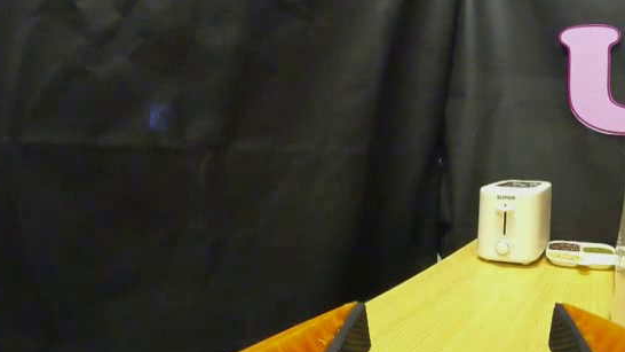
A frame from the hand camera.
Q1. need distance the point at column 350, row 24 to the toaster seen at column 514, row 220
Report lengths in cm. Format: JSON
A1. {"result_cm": 52.2}

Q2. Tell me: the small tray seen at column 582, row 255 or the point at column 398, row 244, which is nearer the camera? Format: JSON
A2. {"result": "small tray seen at column 582, row 255"}

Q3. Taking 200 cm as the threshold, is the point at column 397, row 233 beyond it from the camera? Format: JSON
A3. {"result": false}

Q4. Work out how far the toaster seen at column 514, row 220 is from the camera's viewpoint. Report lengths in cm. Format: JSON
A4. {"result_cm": 56.4}

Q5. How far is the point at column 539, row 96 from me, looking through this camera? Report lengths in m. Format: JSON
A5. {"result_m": 0.724}

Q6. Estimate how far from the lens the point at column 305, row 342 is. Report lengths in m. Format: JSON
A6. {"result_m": 0.121}

